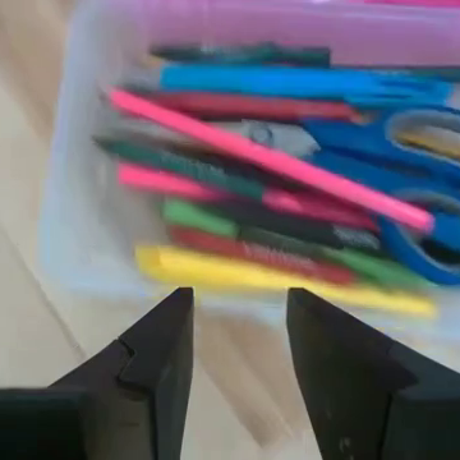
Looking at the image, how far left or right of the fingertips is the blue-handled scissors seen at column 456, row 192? 9.4 cm to the right
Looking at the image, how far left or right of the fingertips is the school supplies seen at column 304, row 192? 3.4 cm to the right
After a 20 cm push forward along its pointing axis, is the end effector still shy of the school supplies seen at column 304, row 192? no
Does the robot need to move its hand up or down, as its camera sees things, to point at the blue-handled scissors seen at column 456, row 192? up
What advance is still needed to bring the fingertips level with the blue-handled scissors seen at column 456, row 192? around 6.8 cm
